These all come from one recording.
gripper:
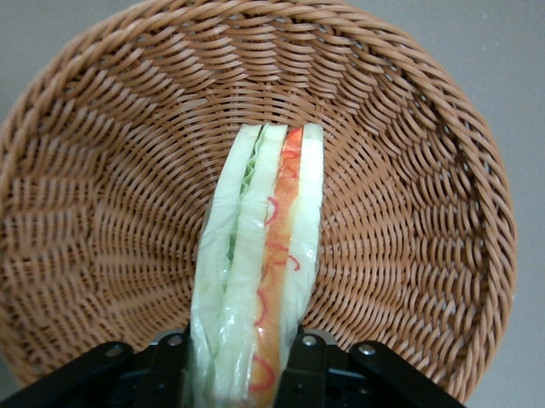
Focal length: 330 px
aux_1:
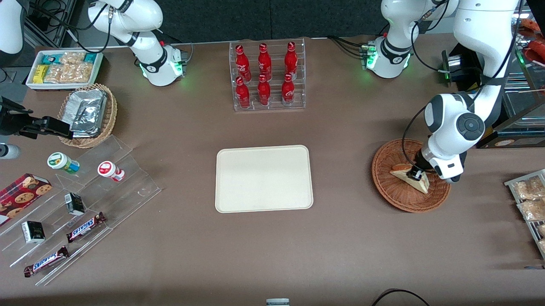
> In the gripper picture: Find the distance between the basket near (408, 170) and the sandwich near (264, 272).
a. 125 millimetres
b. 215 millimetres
a
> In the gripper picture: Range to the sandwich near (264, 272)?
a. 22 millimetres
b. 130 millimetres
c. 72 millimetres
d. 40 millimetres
b
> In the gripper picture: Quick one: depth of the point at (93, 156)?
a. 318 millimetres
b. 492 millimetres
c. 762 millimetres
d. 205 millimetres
d
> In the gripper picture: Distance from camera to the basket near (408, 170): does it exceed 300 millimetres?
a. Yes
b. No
b
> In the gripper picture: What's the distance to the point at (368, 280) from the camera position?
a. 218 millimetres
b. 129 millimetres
a
